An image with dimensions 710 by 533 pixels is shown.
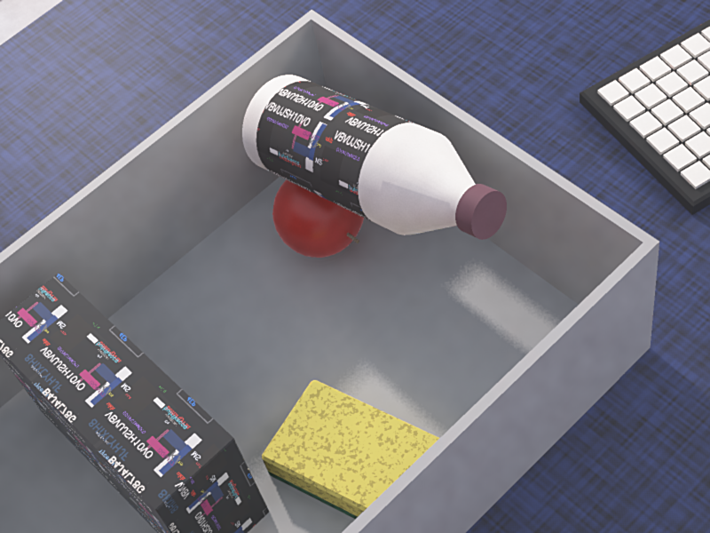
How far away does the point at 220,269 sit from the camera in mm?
940

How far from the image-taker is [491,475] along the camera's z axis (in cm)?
78.2

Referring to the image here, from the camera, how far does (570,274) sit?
863 millimetres

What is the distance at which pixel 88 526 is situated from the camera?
2.758ft

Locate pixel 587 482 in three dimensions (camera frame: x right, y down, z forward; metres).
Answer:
(0.143, 0.133, 0.814)

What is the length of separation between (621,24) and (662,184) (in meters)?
0.161

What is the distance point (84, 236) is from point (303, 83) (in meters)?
0.175

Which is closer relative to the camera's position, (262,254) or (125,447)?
(125,447)

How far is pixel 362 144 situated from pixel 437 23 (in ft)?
0.941

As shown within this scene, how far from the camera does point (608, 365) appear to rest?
2.695ft

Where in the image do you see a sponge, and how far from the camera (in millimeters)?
(343, 449), 818 millimeters

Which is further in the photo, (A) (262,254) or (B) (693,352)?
(A) (262,254)

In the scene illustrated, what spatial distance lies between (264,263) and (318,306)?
56mm

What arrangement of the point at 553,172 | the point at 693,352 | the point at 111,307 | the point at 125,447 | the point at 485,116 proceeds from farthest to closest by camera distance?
the point at 485,116 → the point at 111,307 → the point at 693,352 → the point at 553,172 → the point at 125,447

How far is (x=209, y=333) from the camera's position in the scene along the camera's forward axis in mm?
911

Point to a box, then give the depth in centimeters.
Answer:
(128,416), 76.3 centimeters

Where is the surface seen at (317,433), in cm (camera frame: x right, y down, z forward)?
(-2.4, 10.5, 82.6)

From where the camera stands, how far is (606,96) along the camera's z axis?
963mm

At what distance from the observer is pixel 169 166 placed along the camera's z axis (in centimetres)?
88.5
